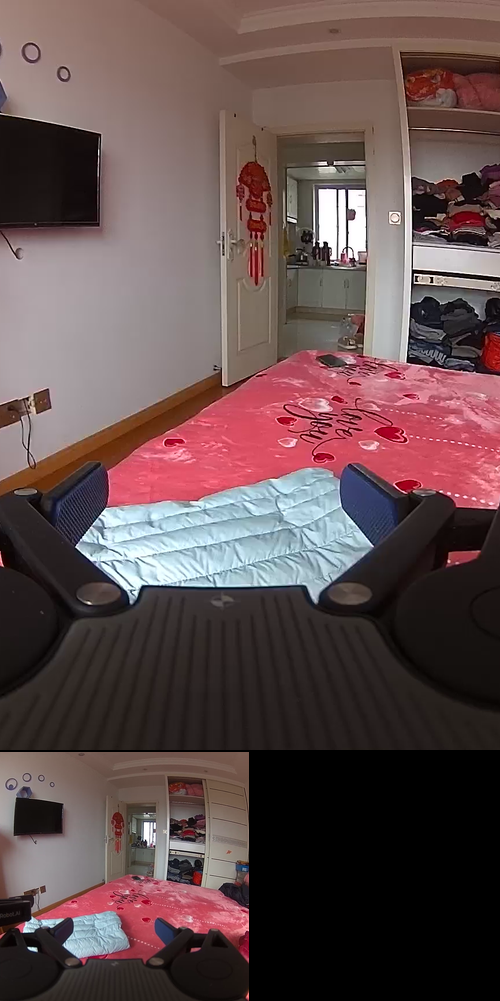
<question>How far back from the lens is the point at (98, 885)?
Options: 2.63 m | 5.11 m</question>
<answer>2.63 m</answer>
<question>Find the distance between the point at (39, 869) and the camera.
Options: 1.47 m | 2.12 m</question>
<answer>1.47 m</answer>
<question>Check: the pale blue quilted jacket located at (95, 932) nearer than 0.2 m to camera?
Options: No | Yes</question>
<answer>No</answer>
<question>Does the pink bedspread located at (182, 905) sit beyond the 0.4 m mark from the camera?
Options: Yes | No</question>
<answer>Yes</answer>
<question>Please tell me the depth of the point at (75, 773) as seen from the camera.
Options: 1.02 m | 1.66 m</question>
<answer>1.66 m</answer>
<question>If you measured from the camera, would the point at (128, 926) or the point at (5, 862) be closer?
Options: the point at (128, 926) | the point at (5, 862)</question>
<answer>the point at (128, 926)</answer>
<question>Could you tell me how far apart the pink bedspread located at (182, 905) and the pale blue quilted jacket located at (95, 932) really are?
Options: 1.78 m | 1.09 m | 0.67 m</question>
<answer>0.67 m</answer>
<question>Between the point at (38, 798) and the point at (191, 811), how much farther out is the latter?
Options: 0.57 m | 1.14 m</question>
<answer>1.14 m</answer>
